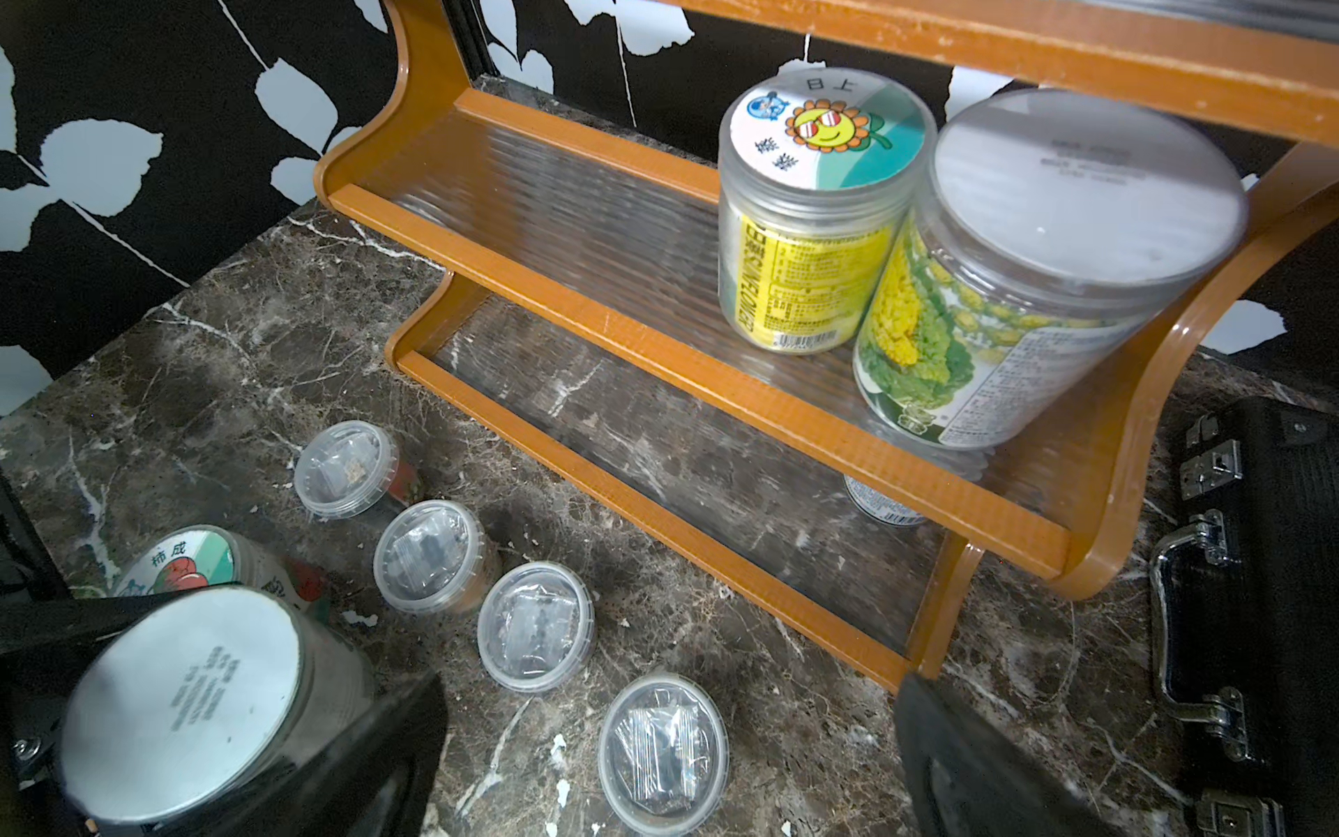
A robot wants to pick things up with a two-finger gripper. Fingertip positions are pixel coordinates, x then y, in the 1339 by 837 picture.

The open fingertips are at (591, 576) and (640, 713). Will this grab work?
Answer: No

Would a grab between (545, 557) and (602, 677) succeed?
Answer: Yes

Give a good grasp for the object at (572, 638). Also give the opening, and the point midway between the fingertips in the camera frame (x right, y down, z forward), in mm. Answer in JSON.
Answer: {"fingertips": [[517, 708], [580, 561]], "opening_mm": 90, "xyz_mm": [-74, 124, 311]}

